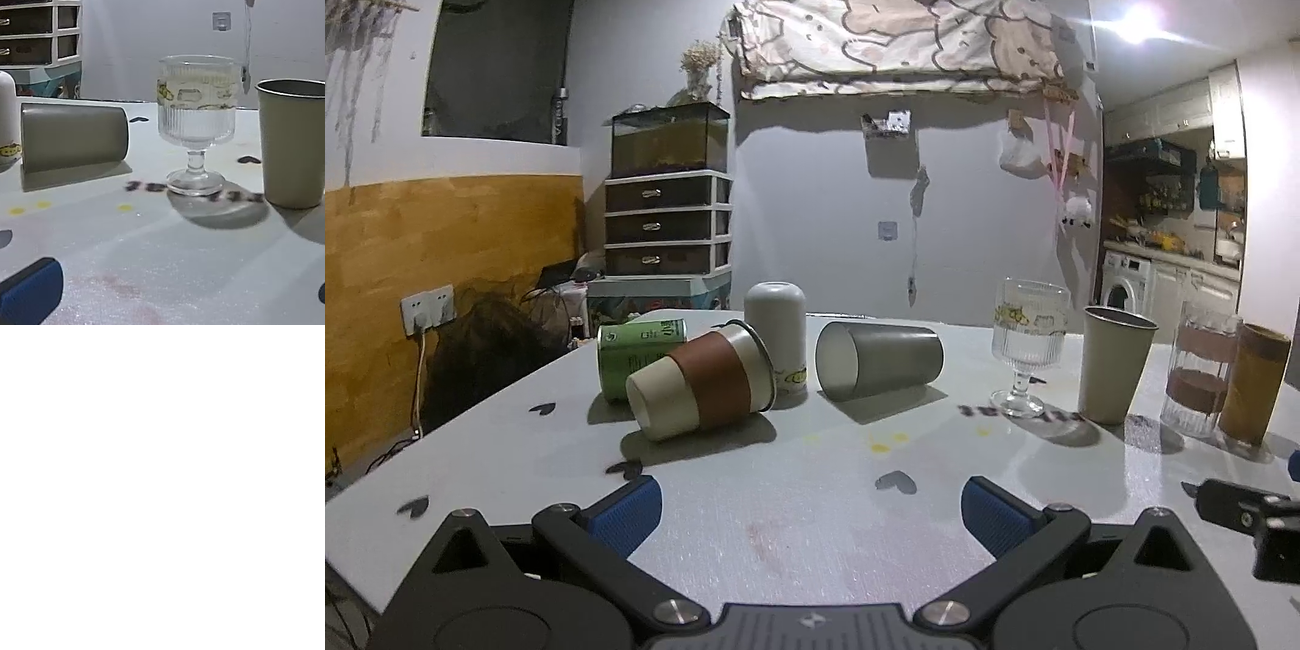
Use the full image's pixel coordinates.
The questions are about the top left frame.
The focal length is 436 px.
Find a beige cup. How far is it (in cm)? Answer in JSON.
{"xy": [300, 148], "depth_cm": 35.5}
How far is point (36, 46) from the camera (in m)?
1.170
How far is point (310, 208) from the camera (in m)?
0.379
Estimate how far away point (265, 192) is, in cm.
39.8
